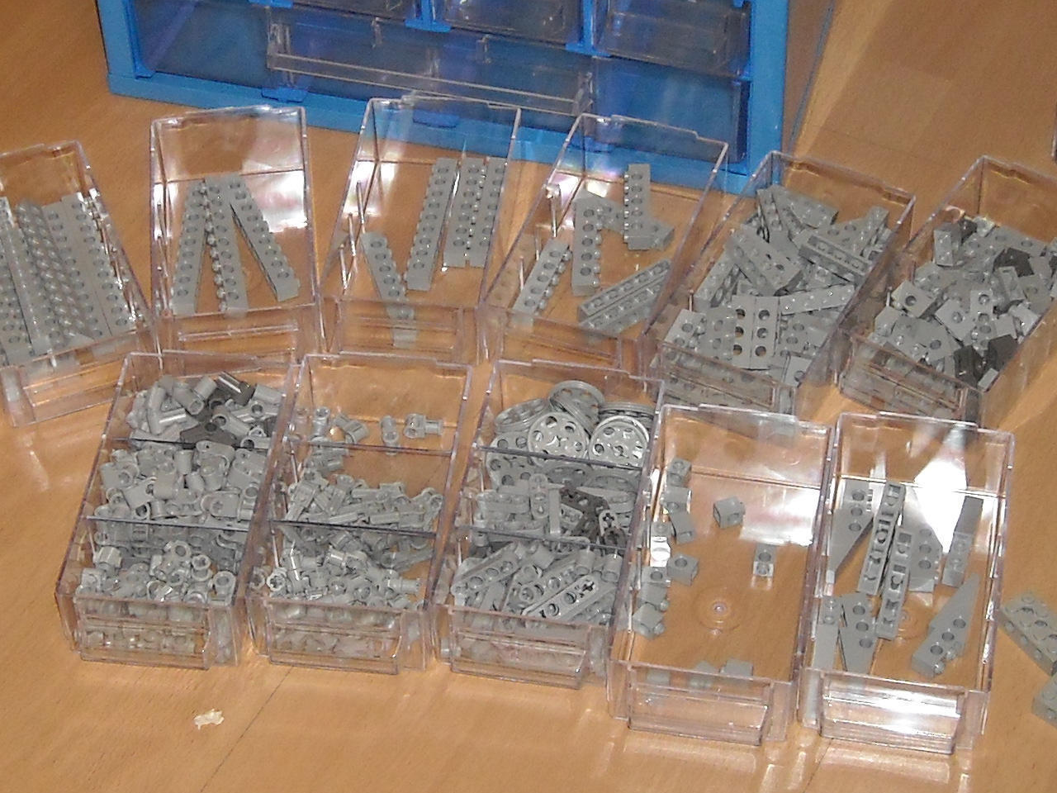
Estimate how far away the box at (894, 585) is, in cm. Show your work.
Edges: (926, 418), (887, 748)
Physical size ~ 12.6 cm
Apparent size = sqrt((926 - 887)**2 + (748 - 418)**2) = 332 px
Focal length ~ 2560 px
Depth = focal length * physical size / apparent size = 2560 * 12.6 / 332 = 97.2 cm
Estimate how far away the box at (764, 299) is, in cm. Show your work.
Edges: (820, 161), (691, 402)
Physical size ~ 11.6 cm
Apparent size = sqrt((820 - 691)**2 + (402 - 161)**2) = 273 px
Depth = focal length * physical size / apparent size = 2560 * 11.6 / 273 = 108.8 cm
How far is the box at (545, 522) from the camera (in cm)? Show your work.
Edges: (576, 366), (510, 677)
Physical size ~ 12.4 cm
Apparent size = sqrt((576 - 510)**2 + (677 - 366)**2) = 318 px
Depth = focal length * physical size / apparent size = 2560 * 12.4 / 318 = 99.8 cm
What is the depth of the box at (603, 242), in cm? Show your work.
Edges: (651, 121), (547, 358)
Physical size ~ 11.0 cm
Apparent size = sqrt((651 - 547)**2 + (358 - 121)**2) = 259 px
Depth = focal length * physical size / apparent size = 2560 * 11.0 / 259 = 108.7 cm
